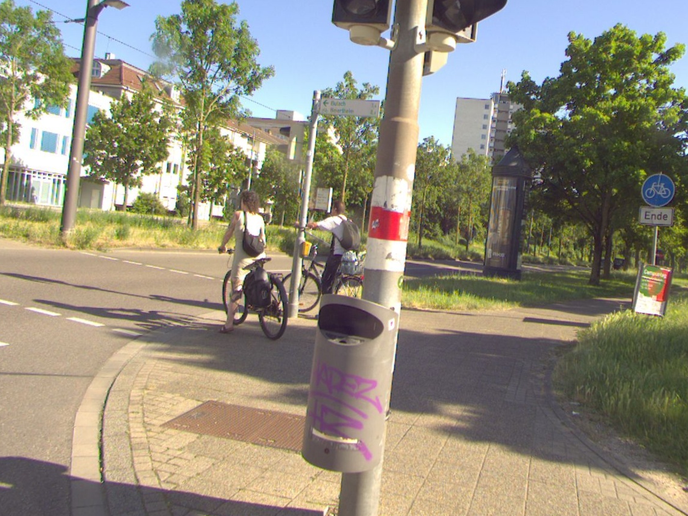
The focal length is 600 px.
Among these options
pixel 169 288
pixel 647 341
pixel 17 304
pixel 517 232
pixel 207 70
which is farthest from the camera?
pixel 517 232

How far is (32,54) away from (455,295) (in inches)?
912

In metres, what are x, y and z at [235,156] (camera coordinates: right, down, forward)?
(-10.40, -9.67, 60.43)

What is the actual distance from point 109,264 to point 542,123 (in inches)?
619

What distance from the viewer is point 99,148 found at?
4883 centimetres

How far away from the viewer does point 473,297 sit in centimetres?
1326

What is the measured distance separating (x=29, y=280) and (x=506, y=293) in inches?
410

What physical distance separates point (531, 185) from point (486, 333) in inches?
721

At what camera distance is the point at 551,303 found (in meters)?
15.0

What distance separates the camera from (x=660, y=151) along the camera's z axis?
23.4 metres

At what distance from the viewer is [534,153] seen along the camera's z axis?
74.9 feet

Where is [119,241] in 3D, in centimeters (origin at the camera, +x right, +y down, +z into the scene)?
(-628, -46, 1796)

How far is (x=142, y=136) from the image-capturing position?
4887 centimetres

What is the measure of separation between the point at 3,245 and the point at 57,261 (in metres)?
2.59

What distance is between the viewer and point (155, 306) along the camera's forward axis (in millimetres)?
9459

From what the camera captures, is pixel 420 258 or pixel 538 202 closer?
pixel 538 202

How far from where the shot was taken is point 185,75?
2081cm

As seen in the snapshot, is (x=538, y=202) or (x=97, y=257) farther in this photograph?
(x=538, y=202)

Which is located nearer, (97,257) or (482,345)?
(482,345)

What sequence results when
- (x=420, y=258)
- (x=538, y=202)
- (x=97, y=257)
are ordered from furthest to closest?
(x=420, y=258) → (x=538, y=202) → (x=97, y=257)

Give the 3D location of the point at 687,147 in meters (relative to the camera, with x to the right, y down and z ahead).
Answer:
(14.52, -4.47, 23.47)

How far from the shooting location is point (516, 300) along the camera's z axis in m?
14.1

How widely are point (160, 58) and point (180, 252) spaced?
580 centimetres
